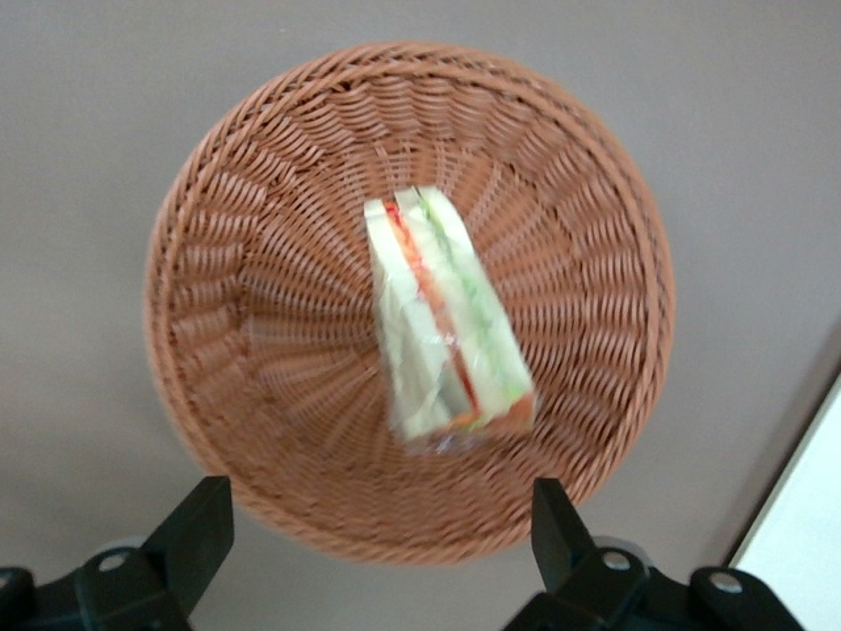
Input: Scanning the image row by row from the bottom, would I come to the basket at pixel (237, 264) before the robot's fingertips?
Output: No.
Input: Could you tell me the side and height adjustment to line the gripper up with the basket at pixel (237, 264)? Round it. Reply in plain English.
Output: 4 inches to the left and 2 inches up, then it's aligned.
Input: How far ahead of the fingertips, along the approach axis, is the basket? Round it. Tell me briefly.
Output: Approximately 6 inches.
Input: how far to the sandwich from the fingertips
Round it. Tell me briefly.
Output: Distance is 3 inches.
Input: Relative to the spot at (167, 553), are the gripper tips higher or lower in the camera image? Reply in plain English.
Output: The gripper tips are higher in the camera image.
